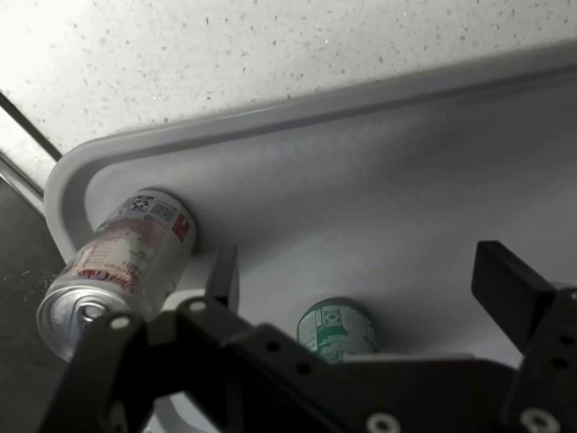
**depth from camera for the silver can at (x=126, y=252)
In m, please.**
0.220

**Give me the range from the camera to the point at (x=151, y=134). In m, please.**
0.256

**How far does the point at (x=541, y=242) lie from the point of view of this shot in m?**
0.301

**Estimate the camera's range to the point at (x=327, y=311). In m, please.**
0.313

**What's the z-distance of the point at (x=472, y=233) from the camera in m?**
0.299

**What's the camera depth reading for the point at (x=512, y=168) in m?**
0.277

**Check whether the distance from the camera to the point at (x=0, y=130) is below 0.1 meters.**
No

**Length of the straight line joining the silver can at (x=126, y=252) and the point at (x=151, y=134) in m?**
0.076

